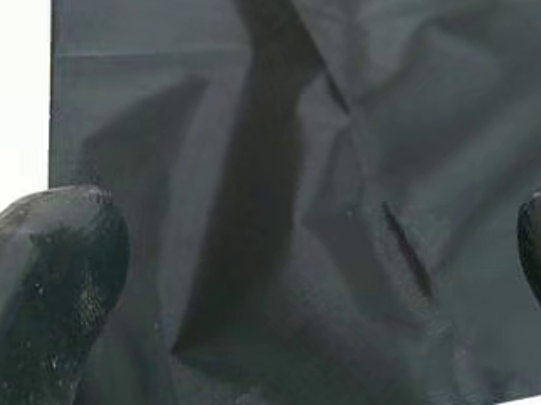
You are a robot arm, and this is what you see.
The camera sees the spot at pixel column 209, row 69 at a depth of 0.30 m.
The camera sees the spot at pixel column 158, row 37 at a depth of 0.32 m.
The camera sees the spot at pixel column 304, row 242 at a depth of 0.23 m.
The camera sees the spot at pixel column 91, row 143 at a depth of 0.27 m.
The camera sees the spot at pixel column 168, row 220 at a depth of 0.24 m.
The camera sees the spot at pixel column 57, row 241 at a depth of 0.08 m.
